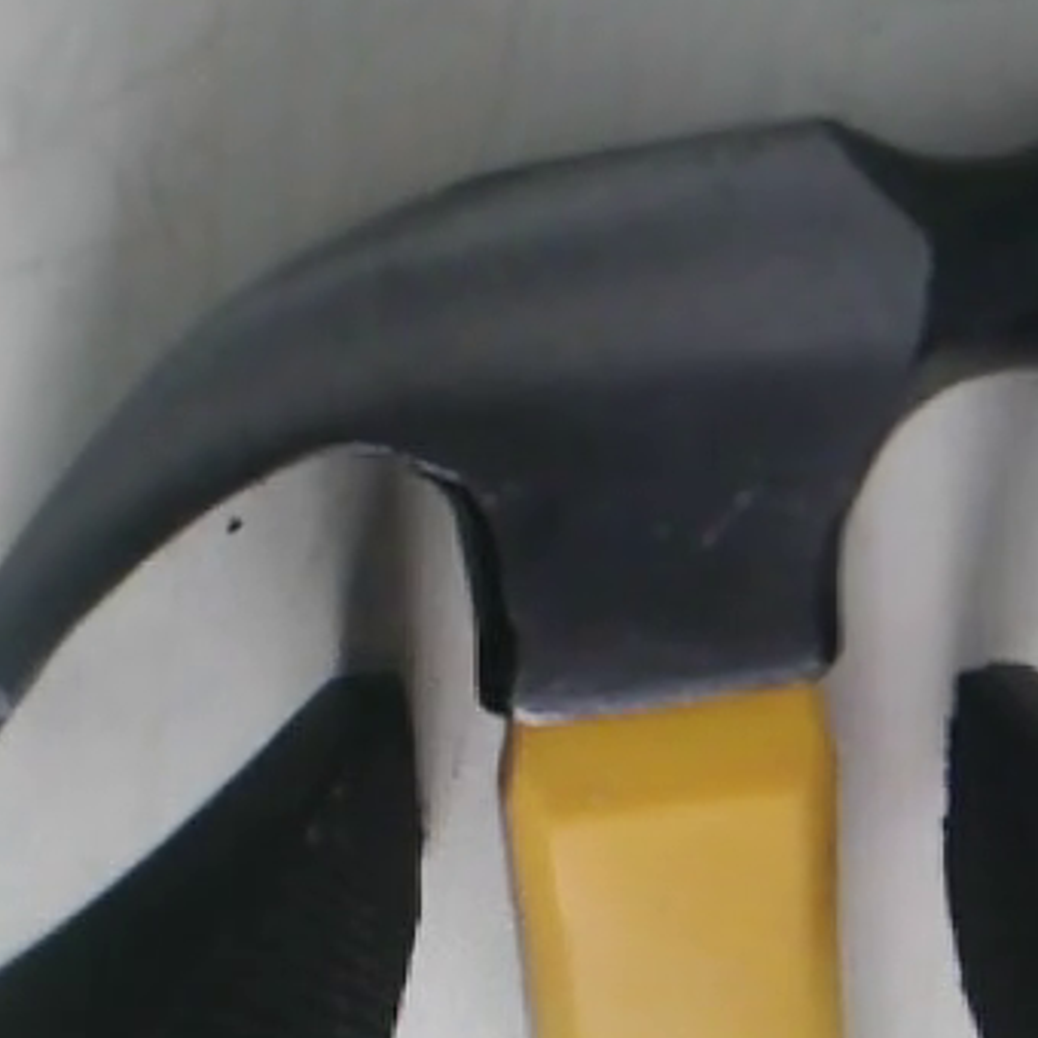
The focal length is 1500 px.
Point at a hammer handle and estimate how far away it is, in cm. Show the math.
Location: (667, 831)
Edge pixels: (524, 928), (835, 919)
Apparent size = √((835 - 524)² + (928 - 919)²) = 311 px
Actual size ≈ 2.3 cm
Distance = focal length · actual size / apparent size = 1500 · 2.3 / 311 = 11.1 cm
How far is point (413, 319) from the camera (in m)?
0.094
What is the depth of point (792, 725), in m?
0.106
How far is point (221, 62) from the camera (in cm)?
11.2
